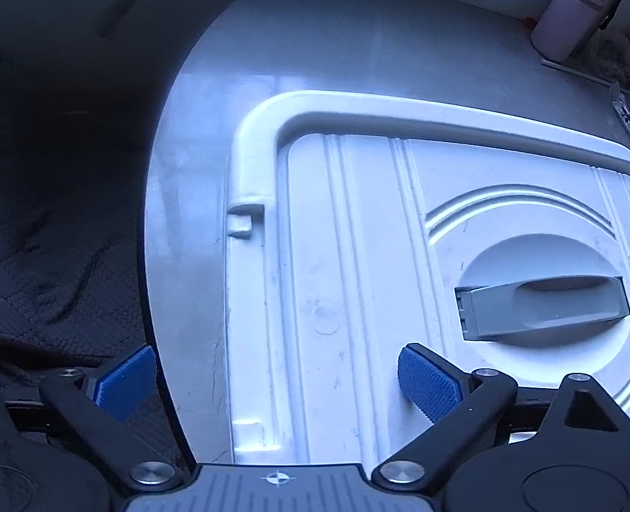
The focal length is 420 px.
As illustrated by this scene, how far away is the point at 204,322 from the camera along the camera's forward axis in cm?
33.6

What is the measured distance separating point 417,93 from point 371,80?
62mm

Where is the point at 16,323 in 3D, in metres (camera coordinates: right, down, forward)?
(-0.427, 0.099, 0.501)

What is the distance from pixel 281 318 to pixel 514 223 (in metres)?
0.136

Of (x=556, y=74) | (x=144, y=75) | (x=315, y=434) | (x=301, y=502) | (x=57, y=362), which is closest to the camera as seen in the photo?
(x=301, y=502)

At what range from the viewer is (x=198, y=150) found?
0.408 m

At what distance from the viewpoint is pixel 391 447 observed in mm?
155

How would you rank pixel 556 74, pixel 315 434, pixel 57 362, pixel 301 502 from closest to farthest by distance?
1. pixel 301 502
2. pixel 315 434
3. pixel 57 362
4. pixel 556 74

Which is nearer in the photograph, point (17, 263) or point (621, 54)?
point (17, 263)

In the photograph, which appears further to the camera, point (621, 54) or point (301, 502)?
point (621, 54)

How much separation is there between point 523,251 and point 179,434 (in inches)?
10.74

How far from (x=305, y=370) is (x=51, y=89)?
0.821 m

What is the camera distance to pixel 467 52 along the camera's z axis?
583 mm

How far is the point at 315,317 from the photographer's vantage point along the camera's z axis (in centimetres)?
17.4

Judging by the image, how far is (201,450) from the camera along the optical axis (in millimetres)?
294

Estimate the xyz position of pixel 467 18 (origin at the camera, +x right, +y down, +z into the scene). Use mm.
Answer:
(278, -416, 637)

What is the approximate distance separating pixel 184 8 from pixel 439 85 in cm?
44.8

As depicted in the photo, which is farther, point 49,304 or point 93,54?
point 93,54

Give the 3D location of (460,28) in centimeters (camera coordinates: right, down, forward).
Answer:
(25.1, -37.9, 61.5)

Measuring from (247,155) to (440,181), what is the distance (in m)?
0.100

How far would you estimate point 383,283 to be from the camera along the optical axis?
18.6 cm

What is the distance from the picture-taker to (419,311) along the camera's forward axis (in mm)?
184

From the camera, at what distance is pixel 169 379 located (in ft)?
1.015
